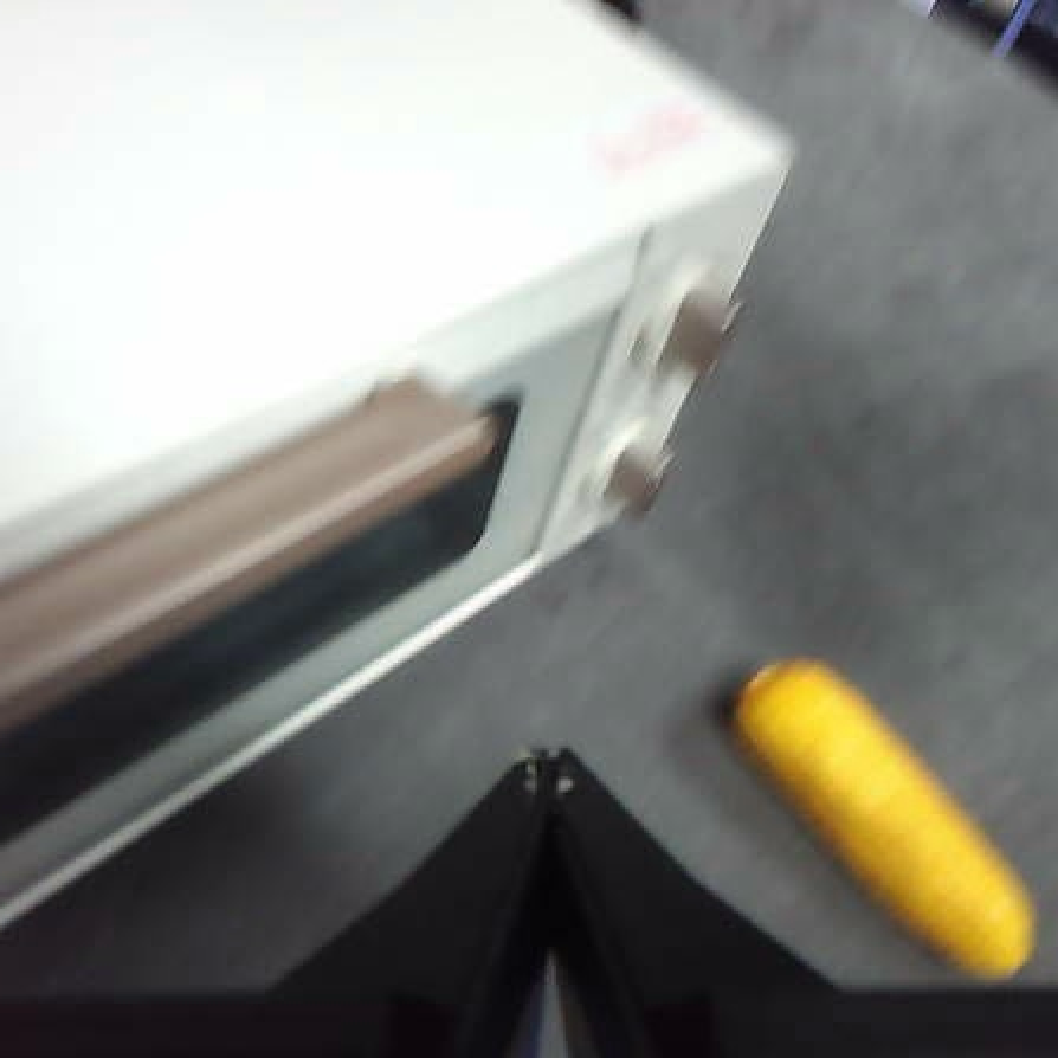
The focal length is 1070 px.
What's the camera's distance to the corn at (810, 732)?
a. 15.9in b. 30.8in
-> a
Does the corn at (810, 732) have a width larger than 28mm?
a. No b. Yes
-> b
